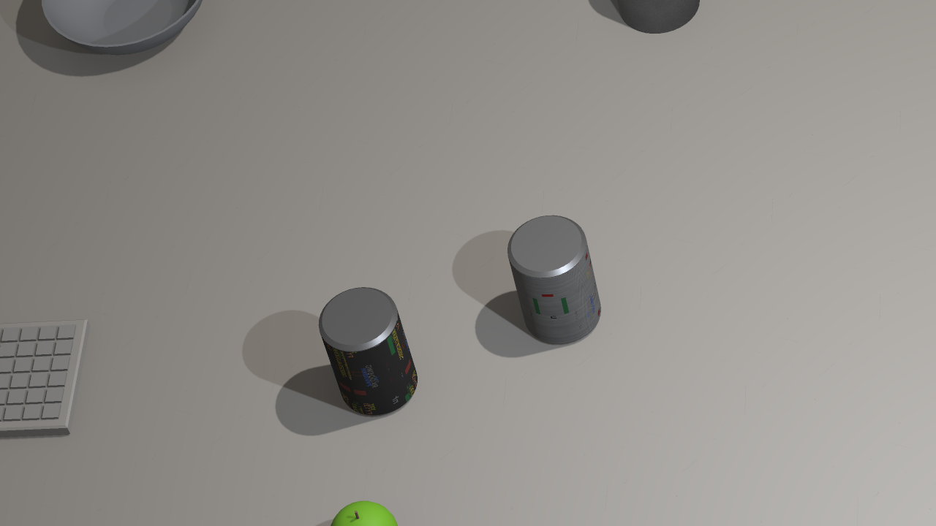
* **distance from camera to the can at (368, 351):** 2.67 m
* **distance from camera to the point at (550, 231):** 2.71 m
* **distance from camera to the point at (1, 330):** 2.88 m
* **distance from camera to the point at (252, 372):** 2.81 m
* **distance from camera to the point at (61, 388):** 2.82 m
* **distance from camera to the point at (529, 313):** 2.75 m
